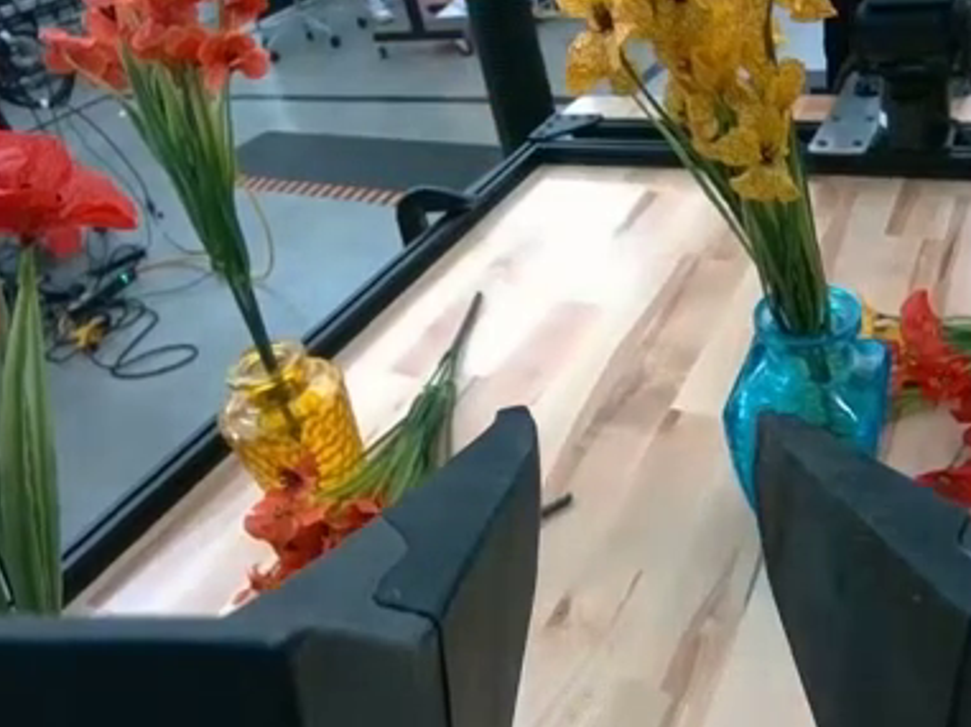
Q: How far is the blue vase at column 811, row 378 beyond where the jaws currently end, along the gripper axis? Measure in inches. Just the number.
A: 9.1
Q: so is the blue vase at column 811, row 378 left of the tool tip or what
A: Nope.
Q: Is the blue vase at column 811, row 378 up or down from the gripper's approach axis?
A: down
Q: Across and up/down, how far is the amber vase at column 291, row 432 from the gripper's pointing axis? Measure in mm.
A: 168 to the left, 170 down
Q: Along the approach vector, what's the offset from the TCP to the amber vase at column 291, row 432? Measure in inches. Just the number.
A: 12.2
